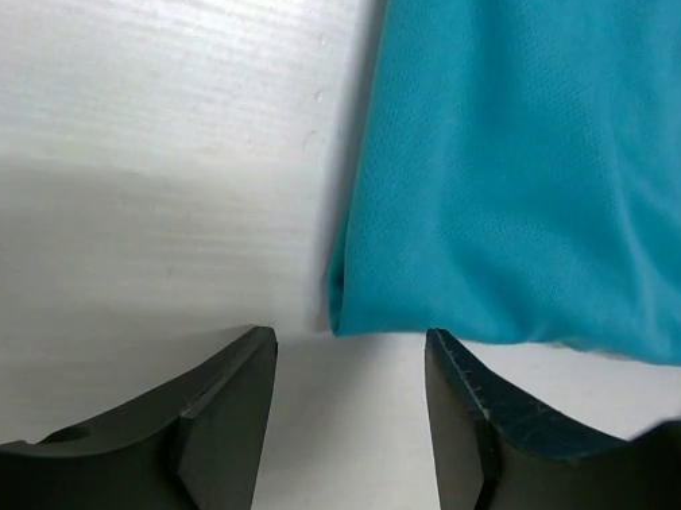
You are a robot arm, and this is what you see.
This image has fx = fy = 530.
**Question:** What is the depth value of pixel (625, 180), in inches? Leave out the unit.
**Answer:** 7.1

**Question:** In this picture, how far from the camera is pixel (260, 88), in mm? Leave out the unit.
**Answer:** 131

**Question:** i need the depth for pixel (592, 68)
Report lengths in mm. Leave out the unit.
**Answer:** 160

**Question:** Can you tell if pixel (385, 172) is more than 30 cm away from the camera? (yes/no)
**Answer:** No.

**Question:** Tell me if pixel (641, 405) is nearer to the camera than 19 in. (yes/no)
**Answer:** Yes.

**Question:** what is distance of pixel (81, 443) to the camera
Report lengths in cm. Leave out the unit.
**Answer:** 6.9

